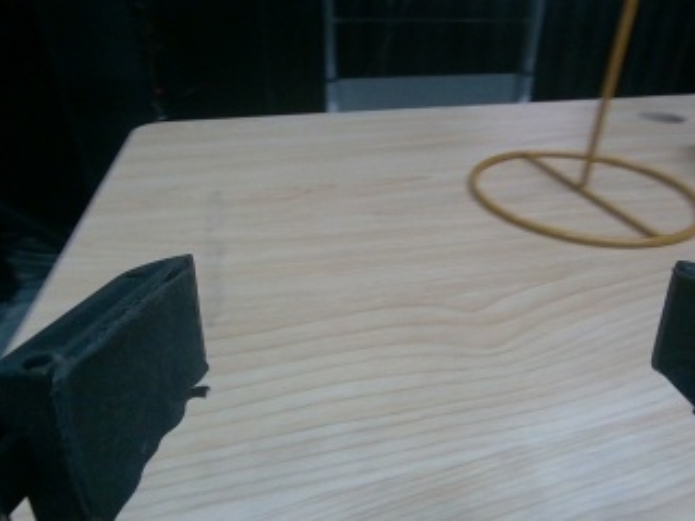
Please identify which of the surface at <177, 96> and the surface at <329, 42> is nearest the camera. Out of the surface at <177, 96> and the surface at <329, 42>, closest to the camera is the surface at <329, 42>.
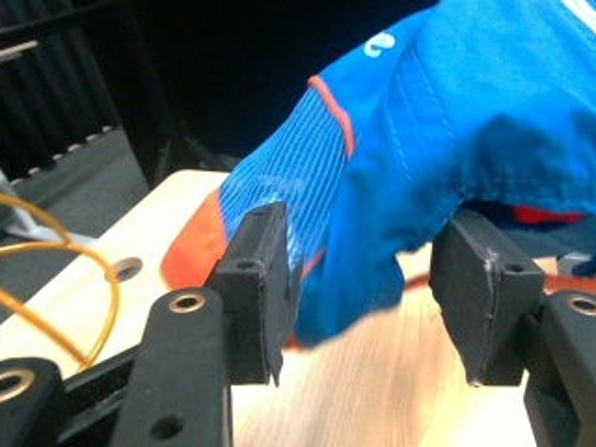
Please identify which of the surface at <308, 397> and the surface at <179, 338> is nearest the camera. Out of the surface at <308, 397> and the surface at <179, 338>, closest to the camera is the surface at <179, 338>.
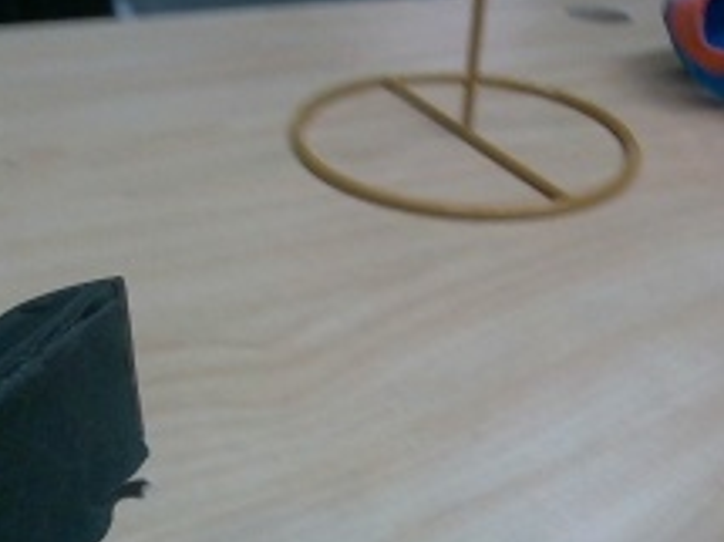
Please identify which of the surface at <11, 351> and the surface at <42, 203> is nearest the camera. Out of the surface at <11, 351> and the surface at <42, 203>, closest to the camera is the surface at <11, 351>.
